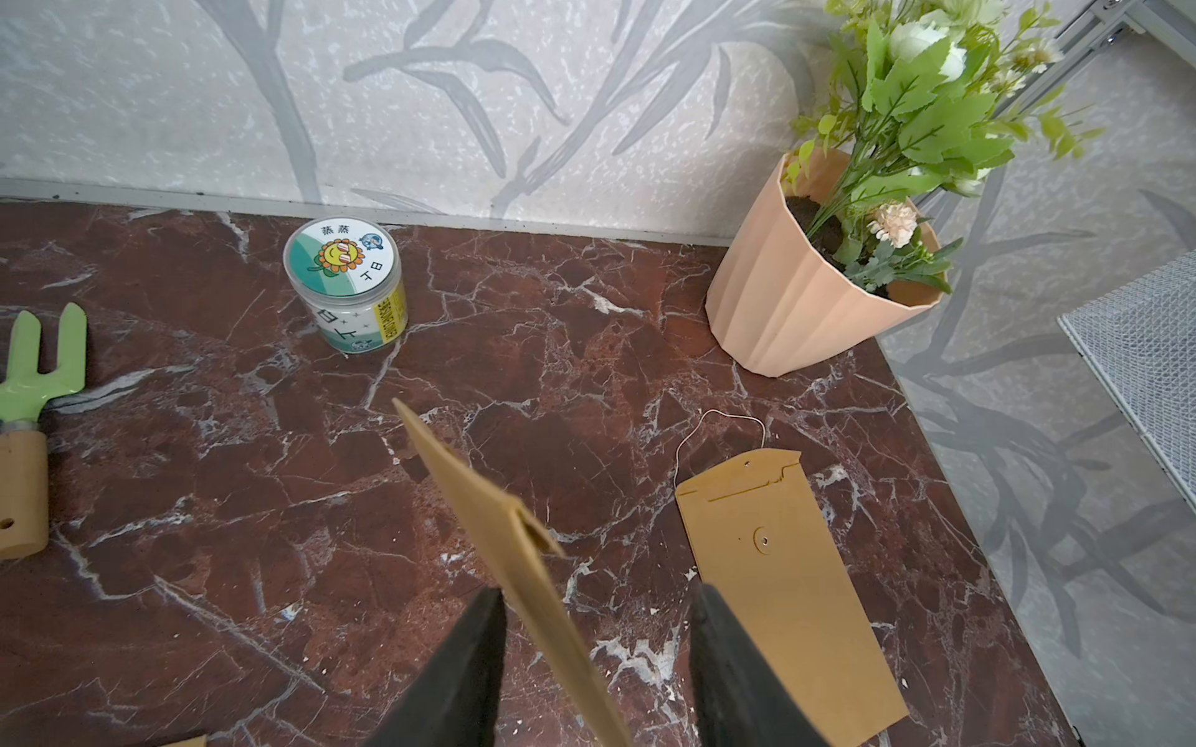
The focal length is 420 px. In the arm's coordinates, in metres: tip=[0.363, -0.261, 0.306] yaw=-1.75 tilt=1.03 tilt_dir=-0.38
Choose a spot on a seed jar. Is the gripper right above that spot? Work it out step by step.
Seed jar: at (346, 290)
Going straight down, the gripper lands at: (482, 625)
Error right in the image ~ -0.142 m
Error up in the image ~ 0.217 m
Image right, in the arm's axes = (cos(yaw), sin(yaw)) = (cos(-1.75), sin(-1.75)) = (-0.178, -0.984)
Image up, in the arm's axes = (-sin(yaw), cos(yaw)) = (0.984, -0.178)
Move = error right * image right + error up * image up = -0.142 * (-0.178, -0.984) + 0.217 * (0.984, -0.178) = (0.239, 0.101) m
Goal = tip + move = (0.363, -0.261) + (0.239, 0.101) = (0.602, -0.160) m
Distance to move = sqrt(0.239**2 + 0.101**2) = 0.259 m
Lined up (within 0.02 m)? 0.259 >= 0.02, so no
